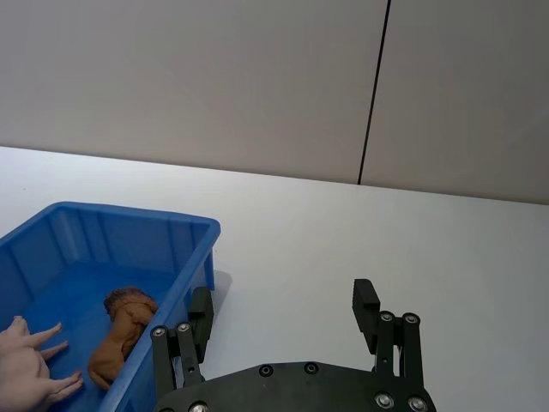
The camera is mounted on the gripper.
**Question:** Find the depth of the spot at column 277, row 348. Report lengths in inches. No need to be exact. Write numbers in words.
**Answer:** twelve inches

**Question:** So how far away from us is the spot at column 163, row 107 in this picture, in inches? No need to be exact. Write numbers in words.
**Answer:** twenty-two inches

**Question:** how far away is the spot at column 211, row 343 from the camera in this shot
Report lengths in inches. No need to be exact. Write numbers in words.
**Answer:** twelve inches

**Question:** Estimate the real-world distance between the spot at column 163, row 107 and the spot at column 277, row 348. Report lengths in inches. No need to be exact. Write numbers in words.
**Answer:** seventeen inches

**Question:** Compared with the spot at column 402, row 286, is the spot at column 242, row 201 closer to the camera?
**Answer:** no

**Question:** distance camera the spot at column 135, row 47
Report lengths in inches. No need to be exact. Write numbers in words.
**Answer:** twenty-one inches

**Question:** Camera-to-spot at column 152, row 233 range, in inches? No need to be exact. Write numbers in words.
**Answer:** thirteen inches

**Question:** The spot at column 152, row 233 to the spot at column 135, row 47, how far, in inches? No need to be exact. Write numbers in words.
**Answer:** fourteen inches

